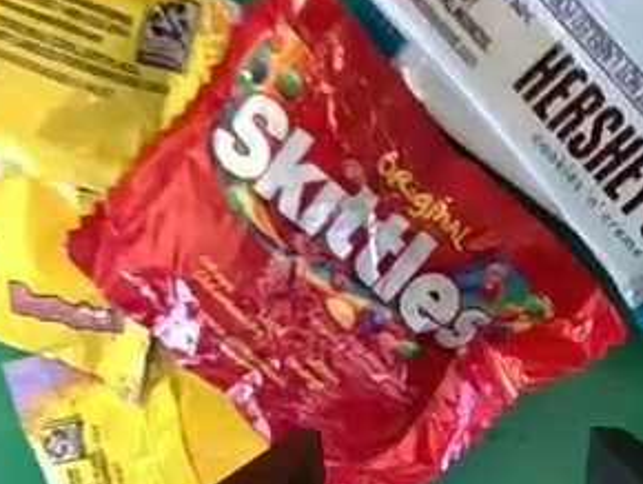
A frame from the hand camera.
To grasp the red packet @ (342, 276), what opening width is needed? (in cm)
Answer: About 7.4cm across.
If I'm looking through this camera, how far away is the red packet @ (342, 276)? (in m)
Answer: 0.120m or so.
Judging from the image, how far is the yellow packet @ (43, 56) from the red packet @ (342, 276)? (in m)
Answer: Approximately 0.066m.
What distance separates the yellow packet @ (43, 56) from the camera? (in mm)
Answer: About 126mm.
